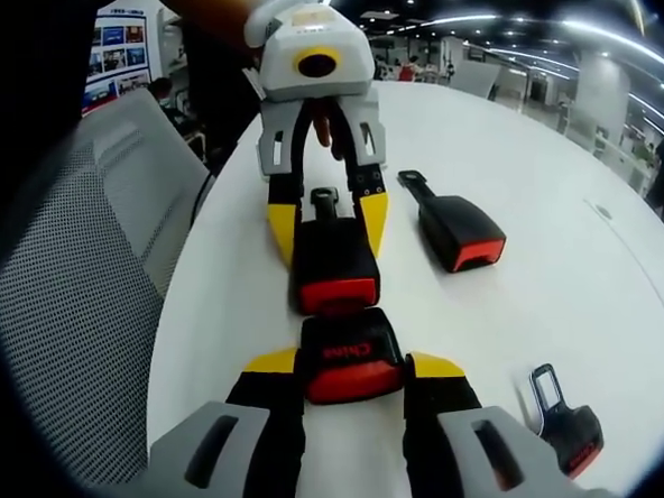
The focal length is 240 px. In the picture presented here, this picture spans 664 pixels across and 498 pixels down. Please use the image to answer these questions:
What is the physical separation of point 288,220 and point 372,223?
6.3cm

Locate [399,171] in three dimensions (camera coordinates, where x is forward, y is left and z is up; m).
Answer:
(0.295, -0.089, 0.104)

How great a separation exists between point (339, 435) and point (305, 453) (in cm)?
2.2

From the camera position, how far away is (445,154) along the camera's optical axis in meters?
0.338

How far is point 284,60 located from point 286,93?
0.029 metres

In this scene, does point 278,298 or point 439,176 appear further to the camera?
point 439,176

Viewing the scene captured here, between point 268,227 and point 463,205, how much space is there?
0.613 feet

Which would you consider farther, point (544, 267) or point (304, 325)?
point (544, 267)

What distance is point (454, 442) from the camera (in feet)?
0.133

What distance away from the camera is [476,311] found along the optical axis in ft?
0.463

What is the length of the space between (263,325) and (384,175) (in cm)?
22.9

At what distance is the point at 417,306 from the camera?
0.152 metres

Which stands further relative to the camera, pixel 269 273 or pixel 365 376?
pixel 269 273

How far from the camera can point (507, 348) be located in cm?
11.6

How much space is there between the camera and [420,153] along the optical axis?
340 millimetres

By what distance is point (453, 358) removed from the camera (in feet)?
0.397

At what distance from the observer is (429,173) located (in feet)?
0.945

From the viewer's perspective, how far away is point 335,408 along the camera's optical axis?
11.0 centimetres

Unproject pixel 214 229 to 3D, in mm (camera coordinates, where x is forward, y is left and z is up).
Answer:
(243, 132, 22)

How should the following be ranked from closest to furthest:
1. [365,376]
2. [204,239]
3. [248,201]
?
[365,376], [204,239], [248,201]

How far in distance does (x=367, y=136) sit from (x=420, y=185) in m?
0.110

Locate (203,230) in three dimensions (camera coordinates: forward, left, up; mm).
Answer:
(245, 148, 22)

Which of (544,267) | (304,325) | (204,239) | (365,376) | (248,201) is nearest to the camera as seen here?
(365,376)
